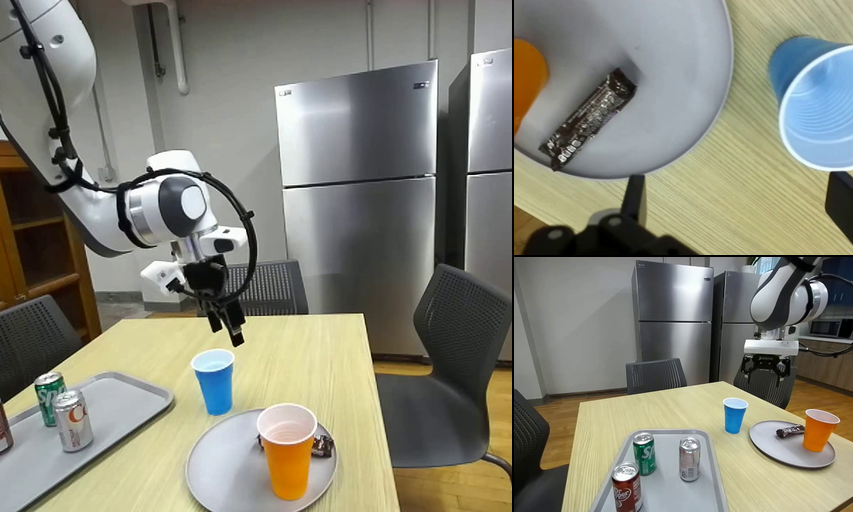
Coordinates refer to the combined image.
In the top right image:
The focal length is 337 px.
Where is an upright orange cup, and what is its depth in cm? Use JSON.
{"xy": [514, 73], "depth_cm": 26.2}
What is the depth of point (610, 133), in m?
0.366
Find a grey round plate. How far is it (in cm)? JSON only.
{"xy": [670, 87], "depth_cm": 33.9}
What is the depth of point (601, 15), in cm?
30.7
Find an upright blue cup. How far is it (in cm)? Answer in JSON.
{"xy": [850, 105], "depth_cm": 28.4}
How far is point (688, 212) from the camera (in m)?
0.424
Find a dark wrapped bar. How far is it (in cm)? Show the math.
Pixel: (589, 120)
Endpoints: (576, 109), (598, 131)
Apparent span = sqrt((598 - 576)**2 + (131 - 109)**2) = 31 px
Physical span ~ 3.0 cm
Distance from the camera = focal length * physical span / apparent span = 337 * 3.0 / 31 = 32.6 cm
